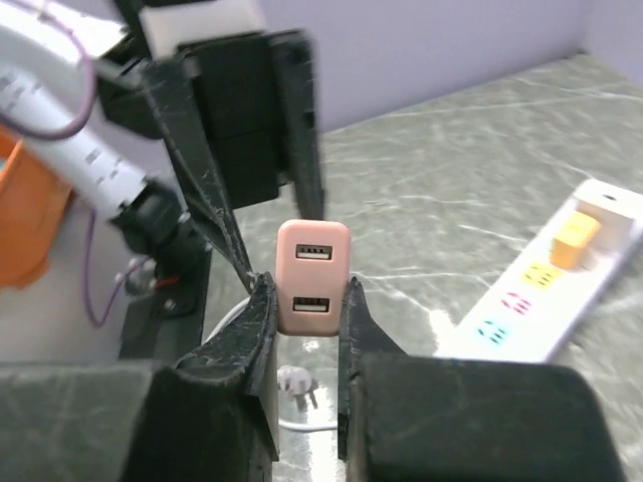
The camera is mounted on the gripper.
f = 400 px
<question>If the goal is to get the white power strip farther from the photo's vertical midline, should I tap its right or left side?
A) left B) right</question>
<answer>A) left</answer>
<question>Suppose a toy car drives from the yellow plug straight to the photo's right side. Does it have to cross the middle of the photo?
A) no B) yes</question>
<answer>A) no</answer>
<question>Which way does the white power strip slide in the picture if it's pulled toward the pink socket, right or left?
A) right B) left</question>
<answer>B) left</answer>
<question>Suppose the yellow plug and the pink socket swapped spots. In the image, which side of the pink socket would the yellow plug then be on: left or right?
A) right B) left</question>
<answer>B) left</answer>
<question>If this picture were rotated 90 degrees clockwise, which of the white power strip or the yellow plug would be further left?
A) the yellow plug B) the white power strip</question>
<answer>B) the white power strip</answer>
<question>With a depth crop keeping only points farther than some threshold, which of the yellow plug or the pink socket could be kept while the other is removed?
A) the yellow plug B) the pink socket</question>
<answer>A) the yellow plug</answer>
